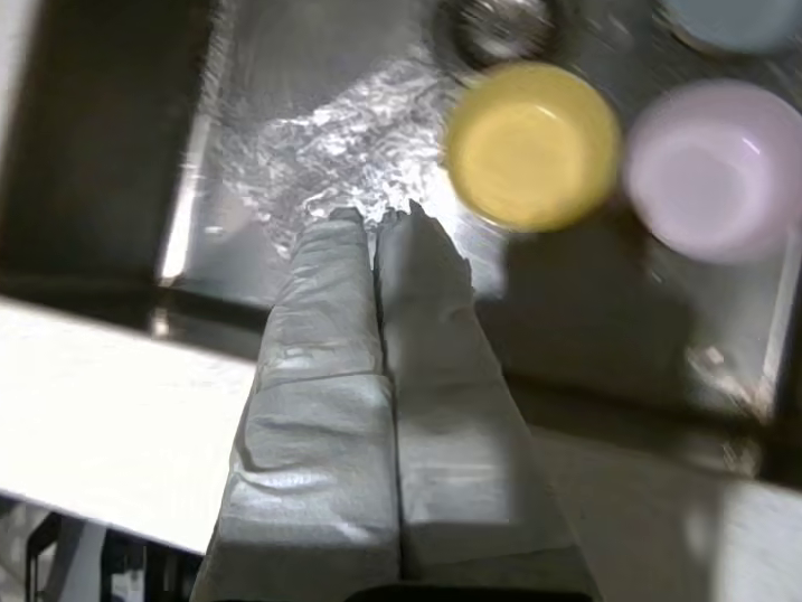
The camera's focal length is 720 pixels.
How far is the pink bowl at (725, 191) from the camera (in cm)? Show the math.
Physical size ≈ 12.1 cm
Opposite edges: (725, 81), (725, 262)
Size in the image = 262 - 81 = 181 px
Depth = focal length * physical size / size in the image = 720 * 12.1 / 181 = 48.1 cm
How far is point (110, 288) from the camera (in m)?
0.52
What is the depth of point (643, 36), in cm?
52.5
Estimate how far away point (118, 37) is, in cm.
47.9
